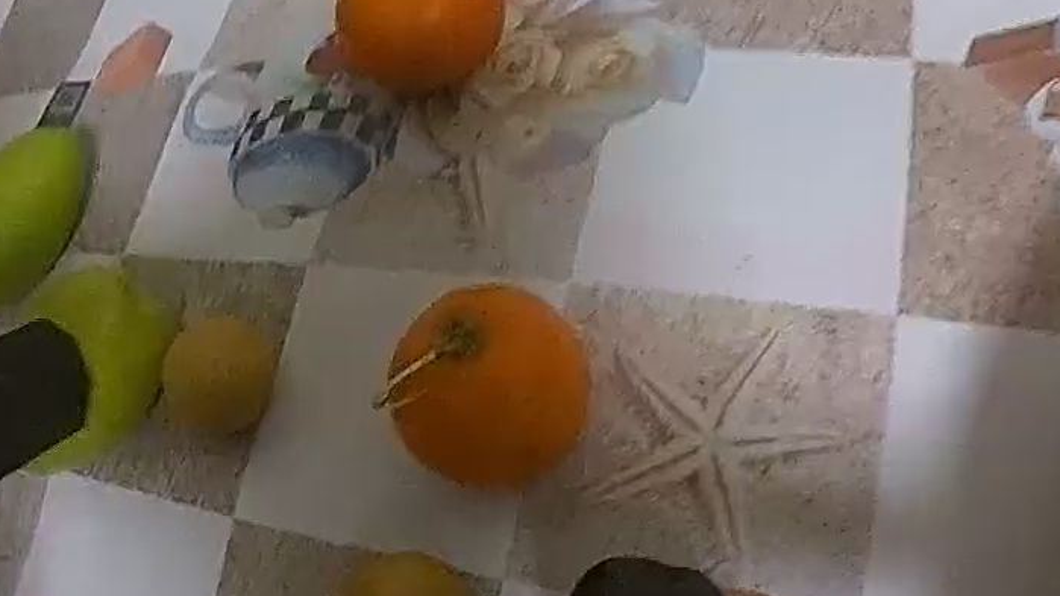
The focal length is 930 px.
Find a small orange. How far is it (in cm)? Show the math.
Pixel: (490, 373)
Opposite edges: (419, 459), (561, 316)
Span in the image = √((561 − 419)² + (459 − 316)²) = 202 px
Real span ≈ 3.5 cm
Distance = focal length × real span ÷ span in the image = 930 × 3.5 ÷ 202 = 16.1 cm
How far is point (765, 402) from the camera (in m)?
0.17
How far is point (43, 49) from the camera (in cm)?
28.0
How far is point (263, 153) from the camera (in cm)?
22.7
